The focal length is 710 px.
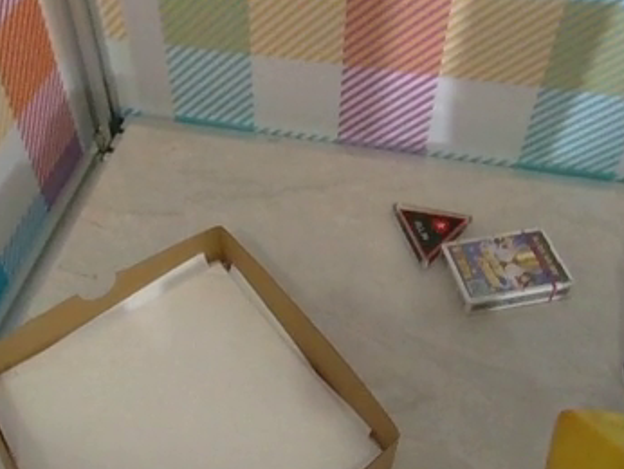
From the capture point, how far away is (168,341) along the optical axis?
518 millimetres

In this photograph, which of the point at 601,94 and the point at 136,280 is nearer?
the point at 136,280

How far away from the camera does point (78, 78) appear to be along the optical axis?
689mm

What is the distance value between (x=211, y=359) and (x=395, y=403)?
13.6 cm

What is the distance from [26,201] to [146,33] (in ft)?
0.65

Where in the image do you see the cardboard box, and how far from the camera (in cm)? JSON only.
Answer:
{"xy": [184, 426], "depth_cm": 48.0}

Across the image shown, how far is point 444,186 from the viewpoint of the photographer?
2.184ft

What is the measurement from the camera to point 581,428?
90 mm

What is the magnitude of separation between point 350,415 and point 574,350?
186 mm

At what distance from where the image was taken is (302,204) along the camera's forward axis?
64.8cm

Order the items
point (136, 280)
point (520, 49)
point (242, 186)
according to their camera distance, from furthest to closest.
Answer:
point (242, 186) → point (520, 49) → point (136, 280)

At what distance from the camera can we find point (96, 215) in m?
0.63

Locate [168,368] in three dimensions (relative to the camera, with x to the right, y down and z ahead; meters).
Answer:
(-0.103, 0.096, 0.507)

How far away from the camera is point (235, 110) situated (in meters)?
0.72

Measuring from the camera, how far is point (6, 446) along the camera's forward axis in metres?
0.47

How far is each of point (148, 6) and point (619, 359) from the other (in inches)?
19.51

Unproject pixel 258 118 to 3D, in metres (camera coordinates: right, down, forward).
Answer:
(-0.055, -0.120, 0.722)
